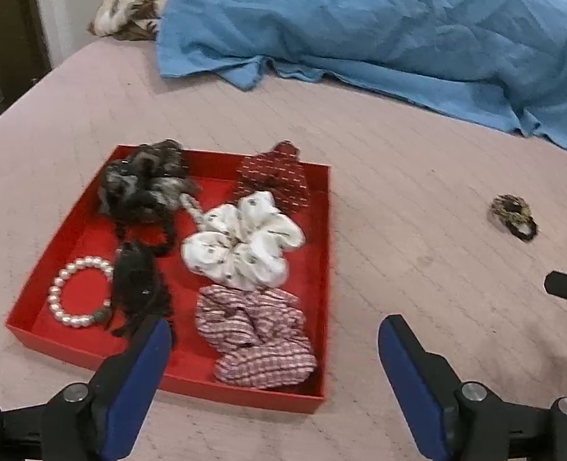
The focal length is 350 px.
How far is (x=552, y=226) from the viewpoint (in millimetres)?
373

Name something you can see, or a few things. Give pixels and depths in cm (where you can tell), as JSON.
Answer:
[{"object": "checked scrunchie", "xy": [262, 336], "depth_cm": 22.6}, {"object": "patterned cloth", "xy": [135, 3], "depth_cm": 59.7}, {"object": "white scrunchie", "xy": [245, 244], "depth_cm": 26.4}, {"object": "red tray", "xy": [325, 244], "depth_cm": 30.0}, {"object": "blue shirt", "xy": [394, 14], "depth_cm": 50.1}, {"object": "pearl bracelet", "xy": [78, 296]}]

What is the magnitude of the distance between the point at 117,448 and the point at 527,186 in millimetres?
546

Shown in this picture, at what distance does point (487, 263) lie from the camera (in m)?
0.328

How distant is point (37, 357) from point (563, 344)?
478mm

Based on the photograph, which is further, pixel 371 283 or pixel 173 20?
pixel 173 20

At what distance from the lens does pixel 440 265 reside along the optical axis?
0.322 m

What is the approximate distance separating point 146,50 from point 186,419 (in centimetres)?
68.3

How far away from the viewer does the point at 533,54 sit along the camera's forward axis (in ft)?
1.572

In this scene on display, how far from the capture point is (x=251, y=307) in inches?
9.36

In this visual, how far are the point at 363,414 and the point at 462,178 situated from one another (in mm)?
335

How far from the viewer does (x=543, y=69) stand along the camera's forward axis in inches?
19.37

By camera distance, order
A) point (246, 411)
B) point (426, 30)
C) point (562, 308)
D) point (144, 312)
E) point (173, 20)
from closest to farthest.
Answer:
point (246, 411)
point (144, 312)
point (562, 308)
point (426, 30)
point (173, 20)

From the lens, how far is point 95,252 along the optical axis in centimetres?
29.2

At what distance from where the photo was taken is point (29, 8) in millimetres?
717

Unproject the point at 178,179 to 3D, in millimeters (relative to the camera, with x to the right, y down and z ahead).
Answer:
(-101, -49, 327)

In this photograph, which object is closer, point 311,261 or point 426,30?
point 311,261

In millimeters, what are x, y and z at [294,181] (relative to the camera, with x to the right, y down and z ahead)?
(9, -40, 289)
